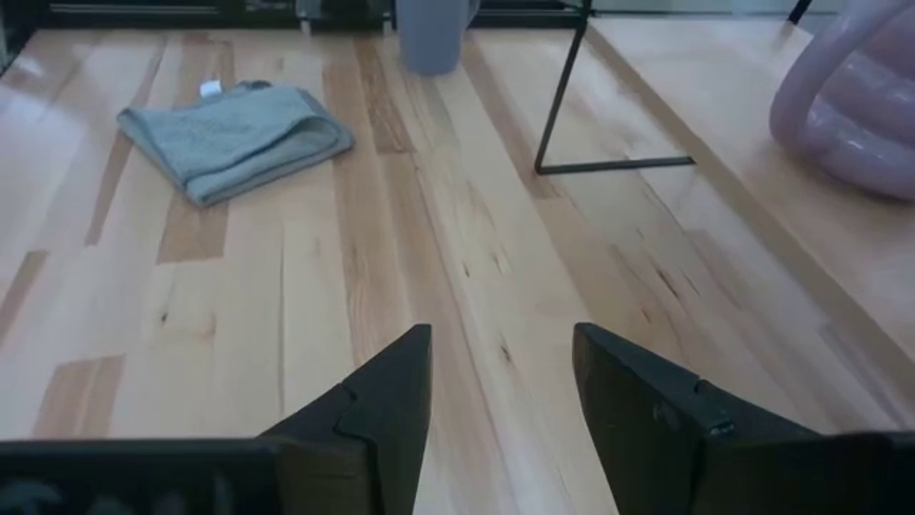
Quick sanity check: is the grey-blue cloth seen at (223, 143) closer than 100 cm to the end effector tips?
Yep
